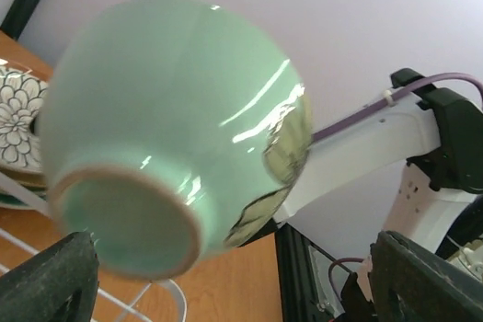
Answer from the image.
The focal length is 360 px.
> How much distance separates the camera from the small pale-green ceramic cup?
a: 72 mm b: 108 mm
b: 108 mm
> Does the small pale-green ceramic cup sit on the left-hand side of the gripper in this picture?
a: Yes b: No
a: Yes
> How far are the tips of the gripper jaws from the dish rack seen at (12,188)?
a: 162 mm b: 239 mm
b: 239 mm
> Up or down, going by the wrist camera, to point the end effector at the small pale-green ceramic cup?
a: up b: down
a: up
